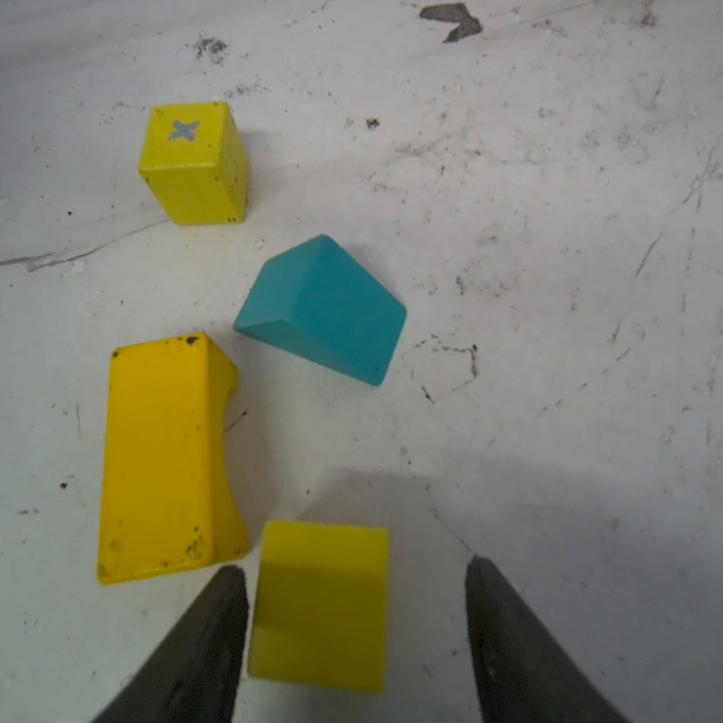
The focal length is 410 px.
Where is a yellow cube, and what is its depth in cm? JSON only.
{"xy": [320, 598], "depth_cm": 9.3}
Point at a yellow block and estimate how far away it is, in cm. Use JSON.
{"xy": [172, 523], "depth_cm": 10.1}
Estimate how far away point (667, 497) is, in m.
0.12
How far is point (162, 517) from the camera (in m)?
0.10
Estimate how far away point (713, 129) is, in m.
0.16
